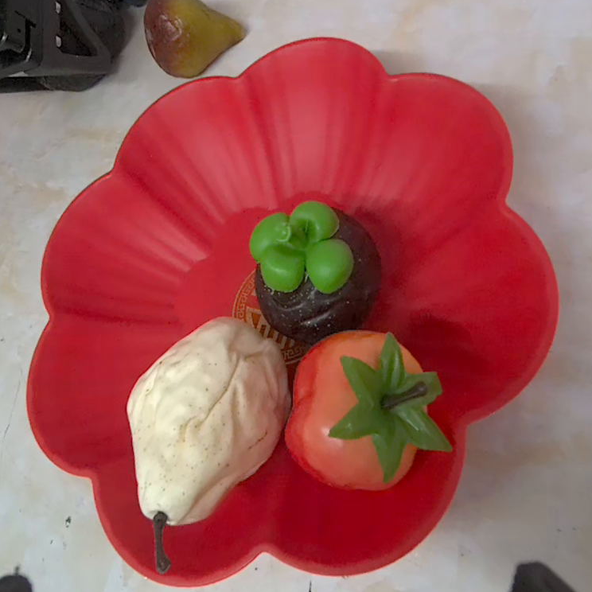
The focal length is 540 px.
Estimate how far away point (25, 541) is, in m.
0.301
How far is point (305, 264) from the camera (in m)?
0.234
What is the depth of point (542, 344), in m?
0.197
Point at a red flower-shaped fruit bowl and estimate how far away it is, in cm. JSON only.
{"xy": [316, 127], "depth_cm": 30.2}
